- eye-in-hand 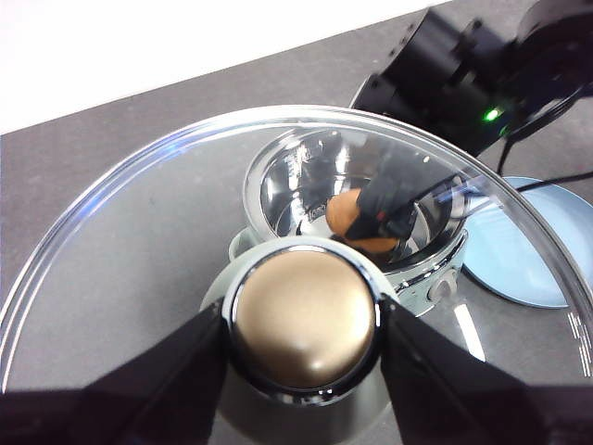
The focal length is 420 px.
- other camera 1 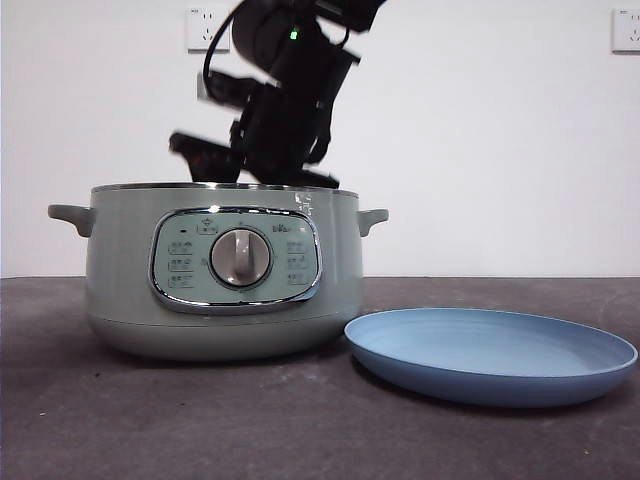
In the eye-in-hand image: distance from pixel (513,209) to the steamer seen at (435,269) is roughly 22.3 cm
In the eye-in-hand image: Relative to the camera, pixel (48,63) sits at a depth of 69.2 cm.
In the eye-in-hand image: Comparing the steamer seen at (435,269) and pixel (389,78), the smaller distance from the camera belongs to pixel (389,78).
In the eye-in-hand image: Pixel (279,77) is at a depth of 81.2 cm.
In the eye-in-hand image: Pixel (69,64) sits 70.8 cm from the camera.
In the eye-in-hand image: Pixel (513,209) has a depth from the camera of 17.9 cm.
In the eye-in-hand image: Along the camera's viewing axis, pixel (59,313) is 50.9 cm out.
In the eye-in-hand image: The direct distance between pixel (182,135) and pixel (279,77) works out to 67.9 cm.
